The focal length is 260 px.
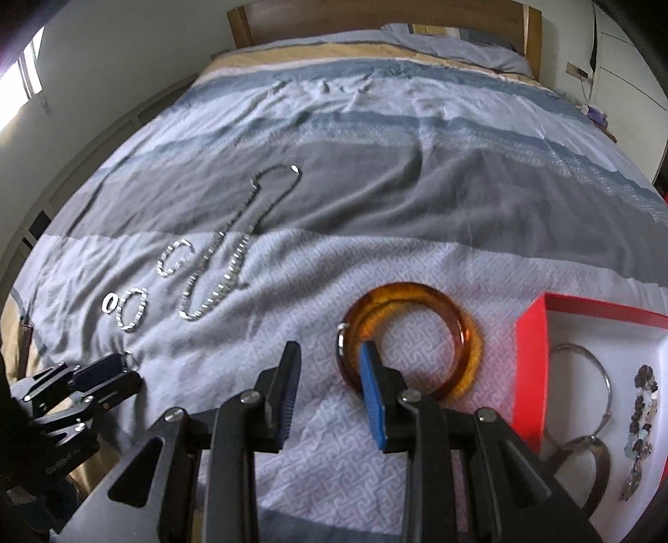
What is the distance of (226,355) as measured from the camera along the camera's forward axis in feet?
0.471

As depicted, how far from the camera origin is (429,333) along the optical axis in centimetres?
13.7

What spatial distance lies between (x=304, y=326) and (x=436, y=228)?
118 millimetres

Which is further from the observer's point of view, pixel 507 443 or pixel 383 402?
pixel 383 402

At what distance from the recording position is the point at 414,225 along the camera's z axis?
0.590 ft

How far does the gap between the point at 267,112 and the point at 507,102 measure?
1.678 feet

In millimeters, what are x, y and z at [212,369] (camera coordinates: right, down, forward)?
(-73, 54, 139)

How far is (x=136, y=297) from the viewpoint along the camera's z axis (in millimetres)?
181

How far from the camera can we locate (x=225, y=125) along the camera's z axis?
1.252 feet

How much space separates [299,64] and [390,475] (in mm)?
1144

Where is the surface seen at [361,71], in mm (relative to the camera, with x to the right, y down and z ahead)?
(87, -581, 532)

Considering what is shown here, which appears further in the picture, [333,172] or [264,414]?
[333,172]

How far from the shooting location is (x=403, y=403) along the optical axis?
75 millimetres

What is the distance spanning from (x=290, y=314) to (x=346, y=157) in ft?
0.590

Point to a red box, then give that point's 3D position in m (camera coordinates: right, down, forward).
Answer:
(530, 368), at (0.101, 0.044, 0.094)

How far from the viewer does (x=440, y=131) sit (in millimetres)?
268

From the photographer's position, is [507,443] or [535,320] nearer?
[507,443]

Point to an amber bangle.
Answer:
[411,338]

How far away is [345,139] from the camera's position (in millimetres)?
272
